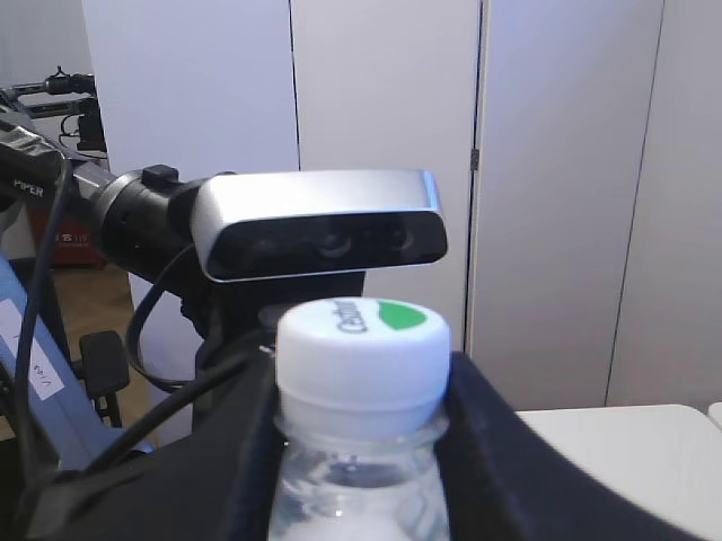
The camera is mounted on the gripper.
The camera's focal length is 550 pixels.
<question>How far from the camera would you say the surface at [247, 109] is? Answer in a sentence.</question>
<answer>The surface at [247, 109] appears at a camera distance of 118.2 centimeters.</answer>
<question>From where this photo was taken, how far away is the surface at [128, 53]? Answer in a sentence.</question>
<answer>Seen from the camera, the surface at [128, 53] lies at a depth of 113.2 centimeters.</answer>
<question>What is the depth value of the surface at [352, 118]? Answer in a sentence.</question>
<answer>The camera's distance to the surface at [352, 118] comes out to 118.7 centimeters.</answer>
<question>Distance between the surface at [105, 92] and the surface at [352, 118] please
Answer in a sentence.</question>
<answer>The Euclidean distance from the surface at [105, 92] to the surface at [352, 118] measures 51.4 centimeters.</answer>
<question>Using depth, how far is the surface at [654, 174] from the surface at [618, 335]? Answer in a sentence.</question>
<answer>A string stretched from the surface at [654, 174] to the surface at [618, 335] would measure 46.0 centimeters.</answer>
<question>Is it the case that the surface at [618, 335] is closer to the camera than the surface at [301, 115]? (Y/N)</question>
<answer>N</answer>
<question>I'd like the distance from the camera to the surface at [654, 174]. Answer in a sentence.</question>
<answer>The image puts the surface at [654, 174] at a depth of 129.4 centimeters.</answer>
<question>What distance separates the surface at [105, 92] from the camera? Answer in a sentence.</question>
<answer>The distance between the lens and the surface at [105, 92] is 115.6 centimeters.</answer>
